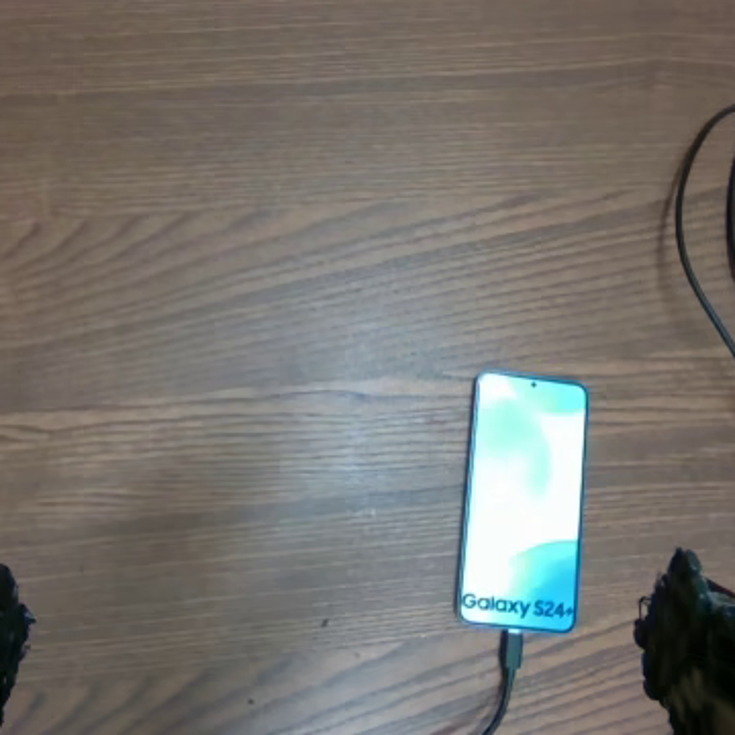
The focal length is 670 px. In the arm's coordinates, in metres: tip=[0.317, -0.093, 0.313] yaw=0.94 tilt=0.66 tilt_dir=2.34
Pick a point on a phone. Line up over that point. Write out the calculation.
Phone: at (519, 564)
Spot straight below the gripper: (278, 522)
Gap right in the picture ≈ 0.151 m
Gap up in the picture ≈ -0.025 m
Picture right, in the arm's axes = (cos(yaw), sin(yaw)) = (cos(0.94), sin(0.94)) = (0.590, 0.808)
Picture up, in the arm's axes = (-sin(yaw), cos(yaw)) = (-0.808, 0.590)
Move = gap right × picture right + gap up × picture up = 0.151 × (0.590, 0.808) + (-0.025) × (-0.808, 0.590) = (0.109, 0.107) m
Target = tip + move = (0.317, -0.093) + (0.109, 0.107) = (0.426, 0.014) m
Distance to move = √(0.109² + 0.107²) = 0.153 m
Lined up before moving (within 0.02 m)? 0.153 ≥ 0.02, so no
